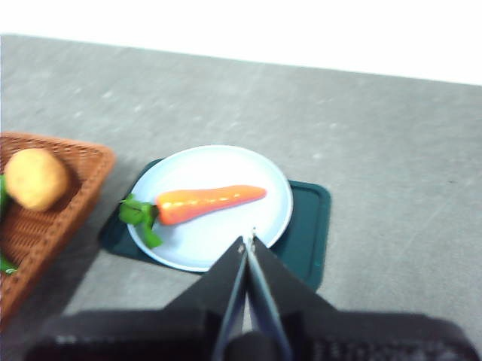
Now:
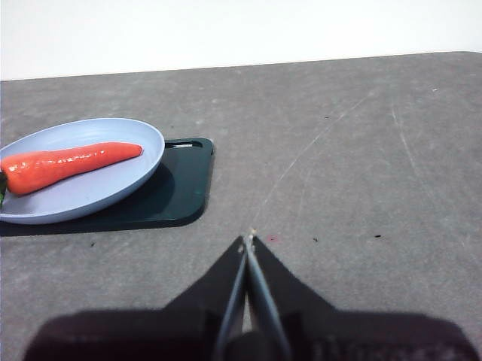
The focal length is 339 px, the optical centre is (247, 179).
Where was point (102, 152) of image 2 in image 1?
[236, 195]
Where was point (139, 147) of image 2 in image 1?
[265, 191]
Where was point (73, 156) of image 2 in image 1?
[213, 198]
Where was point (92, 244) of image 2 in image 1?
hidden
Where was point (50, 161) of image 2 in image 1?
[195, 202]
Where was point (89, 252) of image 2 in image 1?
hidden
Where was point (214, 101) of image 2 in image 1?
[333, 126]
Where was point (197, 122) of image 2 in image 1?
[315, 156]
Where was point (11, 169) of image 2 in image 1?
[164, 206]
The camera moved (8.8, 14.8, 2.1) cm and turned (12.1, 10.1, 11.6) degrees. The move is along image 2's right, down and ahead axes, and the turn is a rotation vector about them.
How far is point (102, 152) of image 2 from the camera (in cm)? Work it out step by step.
Match in image 1: (236, 195)
Lens distortion: small
With the camera's turn undone = (236, 195) rotated by (-12.1, -10.1, -11.6) degrees = (185, 278)
Shift in y = 278 − 152 = 126 px
Pixels from centre = 278 − 179 = 99 px
Depth = (focal length × move down − pixels from centre × move ahead) / shift = (339 × 14.8 − 99 × 2.1) / 126 = (5017.2 − 207.9) / 126 = 4809.3 / 126 = 38.2 cm
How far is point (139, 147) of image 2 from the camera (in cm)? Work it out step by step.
Match in image 1: (265, 191)
Lens distortion: small
With the camera's turn undone = (265, 191) rotated by (-12.1, -10.1, -11.6) degrees = (214, 266)
Shift in y = 266 − 147 = 119 px
Pixels from centre = 266 − 179 = 87 px
Depth = (focal length × move down − pixels from centre × move ahead) / shift = (339 × 14.8 − 87 × 2.1) / 119 = (5017.2 − 182.7) / 119 = 4834.5 / 119 = 40.6 cm
